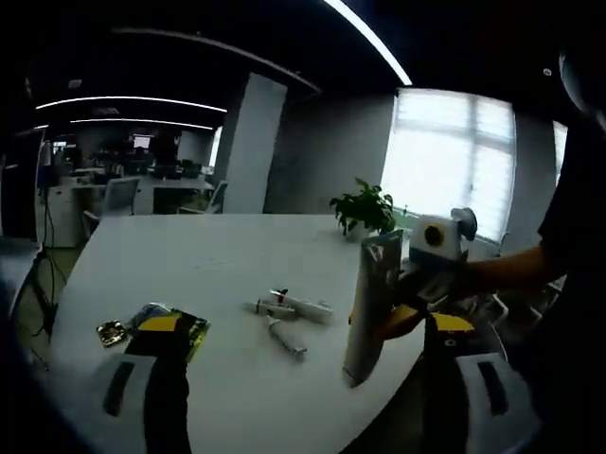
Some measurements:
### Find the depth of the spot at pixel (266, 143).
3.02 m.

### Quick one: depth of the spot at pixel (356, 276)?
0.69 m.

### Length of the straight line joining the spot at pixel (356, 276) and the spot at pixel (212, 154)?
6.11 m.

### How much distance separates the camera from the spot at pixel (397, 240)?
0.15 m.

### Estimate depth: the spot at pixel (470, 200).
1.76 m.

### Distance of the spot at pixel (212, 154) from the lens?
5.39 m.

